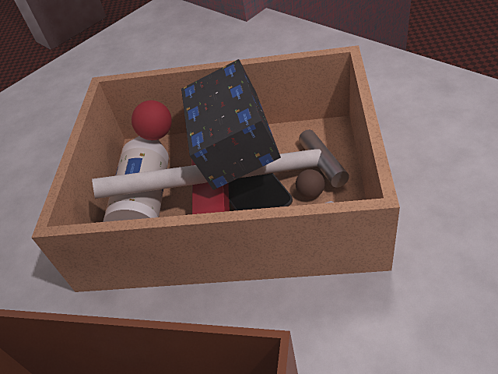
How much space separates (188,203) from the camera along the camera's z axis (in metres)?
0.70

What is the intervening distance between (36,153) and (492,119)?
73.6 cm

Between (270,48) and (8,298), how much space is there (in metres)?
0.62

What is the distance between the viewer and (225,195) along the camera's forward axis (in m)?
0.64

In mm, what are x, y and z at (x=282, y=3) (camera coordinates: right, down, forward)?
(73, -407, 1082)

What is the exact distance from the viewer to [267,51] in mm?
937

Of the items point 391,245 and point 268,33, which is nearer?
point 391,245

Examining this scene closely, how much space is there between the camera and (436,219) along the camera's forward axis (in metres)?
0.62

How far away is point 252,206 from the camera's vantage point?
0.65 m

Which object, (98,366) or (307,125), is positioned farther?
(307,125)

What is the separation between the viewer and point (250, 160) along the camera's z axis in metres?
0.59

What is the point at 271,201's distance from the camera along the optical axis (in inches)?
25.62

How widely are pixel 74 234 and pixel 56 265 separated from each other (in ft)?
0.24

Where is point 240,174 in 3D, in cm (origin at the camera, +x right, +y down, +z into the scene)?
(-1.0, -1.6, 60.2)

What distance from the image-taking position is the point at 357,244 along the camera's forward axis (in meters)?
0.55

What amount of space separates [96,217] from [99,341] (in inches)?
11.00
